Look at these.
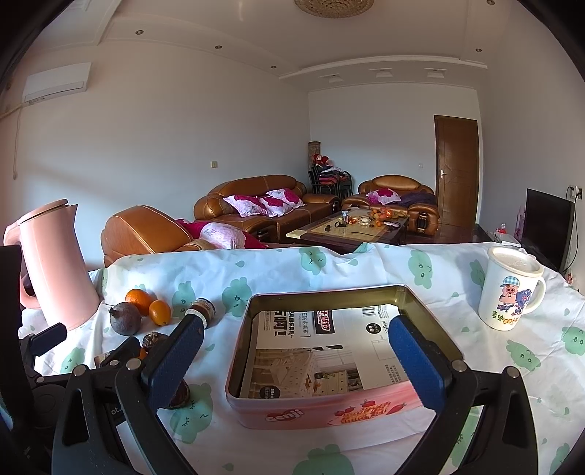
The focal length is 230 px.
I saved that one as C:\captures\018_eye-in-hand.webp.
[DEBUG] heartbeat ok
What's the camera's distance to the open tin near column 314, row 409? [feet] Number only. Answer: 0.4
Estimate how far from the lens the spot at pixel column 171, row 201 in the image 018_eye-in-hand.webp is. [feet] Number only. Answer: 7.4
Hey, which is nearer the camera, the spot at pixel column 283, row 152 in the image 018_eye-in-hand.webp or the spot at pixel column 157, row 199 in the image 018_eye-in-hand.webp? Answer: spot at pixel column 157, row 199 in the image 018_eye-in-hand.webp
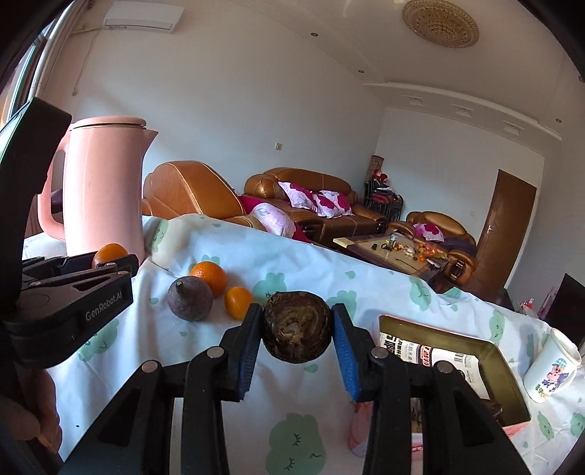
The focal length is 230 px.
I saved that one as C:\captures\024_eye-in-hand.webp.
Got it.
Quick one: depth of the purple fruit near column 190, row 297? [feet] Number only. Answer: 0.7
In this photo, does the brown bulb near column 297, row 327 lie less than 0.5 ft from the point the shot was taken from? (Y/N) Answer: Y.
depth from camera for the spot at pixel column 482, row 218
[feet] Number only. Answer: 9.9
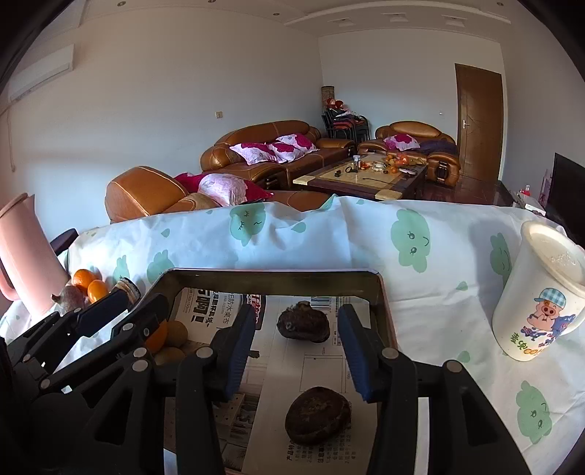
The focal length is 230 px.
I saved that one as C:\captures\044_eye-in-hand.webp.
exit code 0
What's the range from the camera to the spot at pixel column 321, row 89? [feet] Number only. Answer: 11.9
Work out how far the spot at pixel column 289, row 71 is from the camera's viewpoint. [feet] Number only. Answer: 9.5
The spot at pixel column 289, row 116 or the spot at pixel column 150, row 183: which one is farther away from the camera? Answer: spot at pixel column 289, row 116
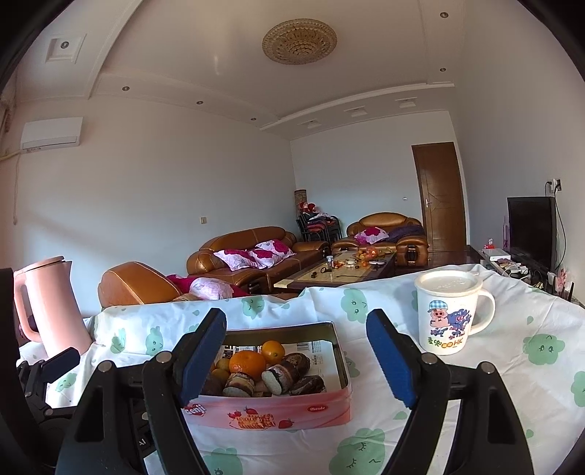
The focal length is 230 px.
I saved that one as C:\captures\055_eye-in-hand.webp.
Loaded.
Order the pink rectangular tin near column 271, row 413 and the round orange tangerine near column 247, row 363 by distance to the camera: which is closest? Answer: pink rectangular tin
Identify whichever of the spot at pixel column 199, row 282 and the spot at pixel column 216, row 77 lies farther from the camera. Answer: spot at pixel column 216, row 77
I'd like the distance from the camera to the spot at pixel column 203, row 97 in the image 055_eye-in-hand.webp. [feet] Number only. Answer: 8.0
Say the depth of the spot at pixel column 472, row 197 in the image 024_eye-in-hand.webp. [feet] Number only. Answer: 10.2
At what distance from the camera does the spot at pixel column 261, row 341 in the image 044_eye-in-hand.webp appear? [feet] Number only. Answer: 0.6
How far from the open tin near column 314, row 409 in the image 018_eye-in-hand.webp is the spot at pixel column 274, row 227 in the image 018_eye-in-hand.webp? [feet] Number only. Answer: 7.5
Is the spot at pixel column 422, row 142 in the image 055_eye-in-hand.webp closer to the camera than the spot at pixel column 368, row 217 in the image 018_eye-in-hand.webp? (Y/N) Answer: N.
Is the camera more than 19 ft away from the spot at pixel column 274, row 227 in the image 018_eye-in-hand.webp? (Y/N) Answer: N.
